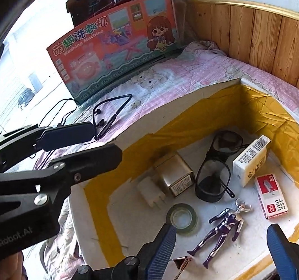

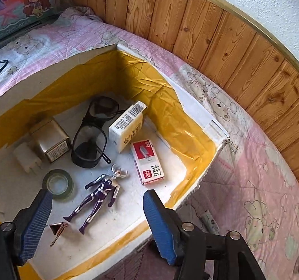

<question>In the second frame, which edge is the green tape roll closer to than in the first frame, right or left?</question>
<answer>Left.</answer>
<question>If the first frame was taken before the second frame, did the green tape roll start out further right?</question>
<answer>Yes.</answer>
